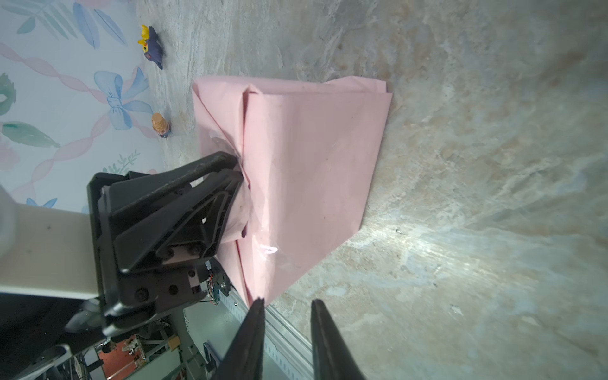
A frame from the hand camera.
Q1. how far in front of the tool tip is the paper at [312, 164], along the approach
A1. 6.3 cm.

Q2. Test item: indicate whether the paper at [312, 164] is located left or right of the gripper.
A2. Right.

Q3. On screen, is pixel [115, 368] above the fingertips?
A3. No.

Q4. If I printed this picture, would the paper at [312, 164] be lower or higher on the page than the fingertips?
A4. Higher.

